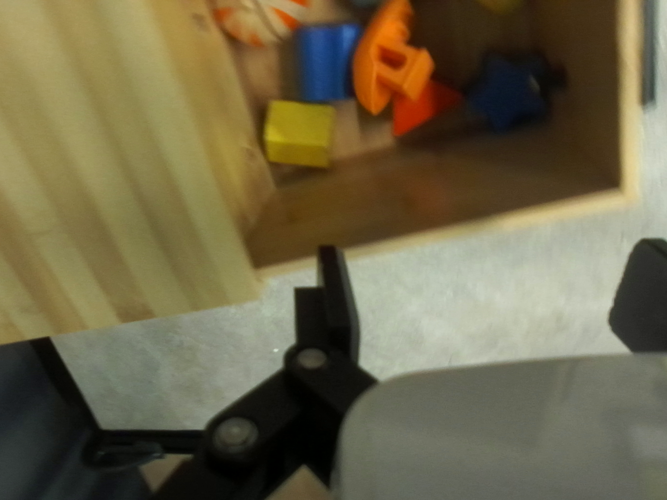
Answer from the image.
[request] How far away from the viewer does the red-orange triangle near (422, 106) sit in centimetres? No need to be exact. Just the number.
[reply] 30
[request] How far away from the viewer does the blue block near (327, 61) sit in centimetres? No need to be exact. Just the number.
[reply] 28
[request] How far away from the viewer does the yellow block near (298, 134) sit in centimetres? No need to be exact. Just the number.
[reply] 30
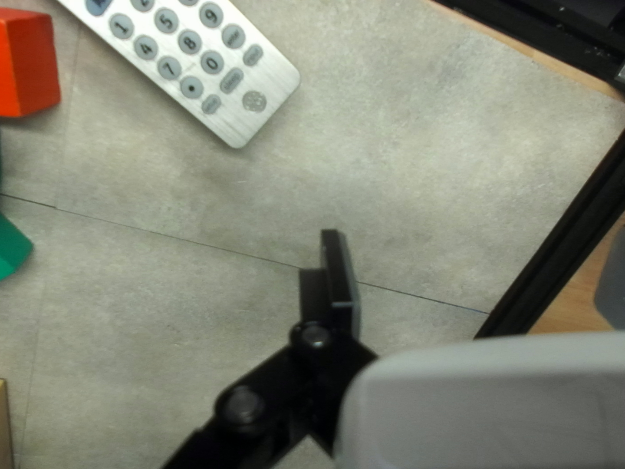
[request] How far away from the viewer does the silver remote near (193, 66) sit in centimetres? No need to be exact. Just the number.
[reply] 20
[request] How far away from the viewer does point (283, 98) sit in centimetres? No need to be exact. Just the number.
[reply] 21
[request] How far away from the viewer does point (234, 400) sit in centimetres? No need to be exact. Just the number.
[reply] 10
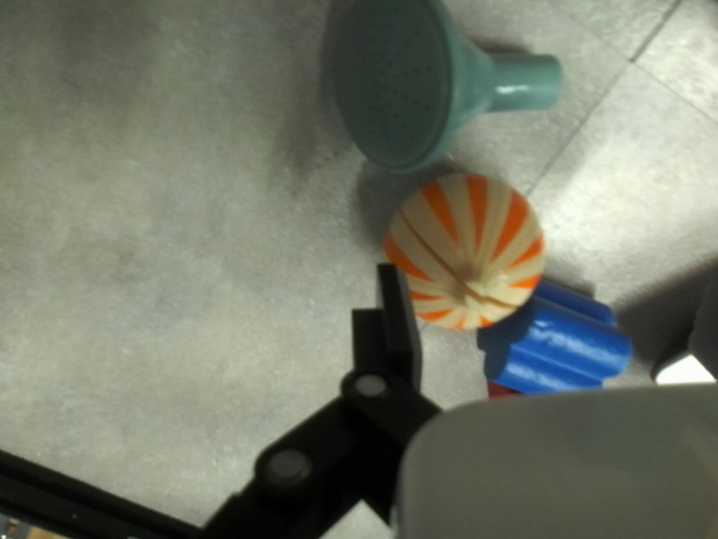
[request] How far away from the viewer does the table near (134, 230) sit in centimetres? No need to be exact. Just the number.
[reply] 21
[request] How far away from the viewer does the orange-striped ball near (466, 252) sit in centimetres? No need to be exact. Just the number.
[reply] 16
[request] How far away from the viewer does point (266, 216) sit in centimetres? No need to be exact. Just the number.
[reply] 20
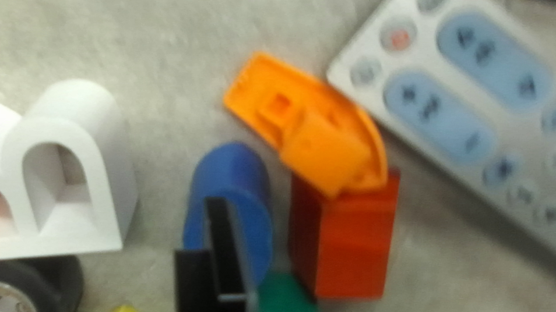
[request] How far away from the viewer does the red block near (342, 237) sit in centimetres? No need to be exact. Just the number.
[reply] 22
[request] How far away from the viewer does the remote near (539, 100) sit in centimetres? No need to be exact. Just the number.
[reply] 21
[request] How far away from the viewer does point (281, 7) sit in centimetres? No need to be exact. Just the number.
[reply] 22
